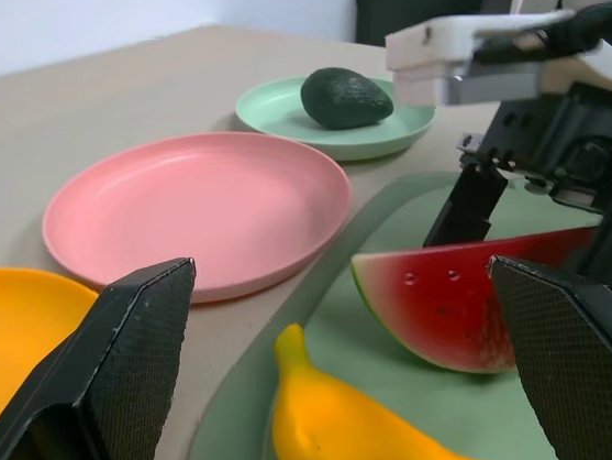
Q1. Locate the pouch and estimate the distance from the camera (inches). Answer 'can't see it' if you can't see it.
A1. can't see it

Q2. Point to the small dark green toy avocado. Answer 'can't see it' if you can't see it.
A2. (x=346, y=96)

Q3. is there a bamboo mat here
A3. No

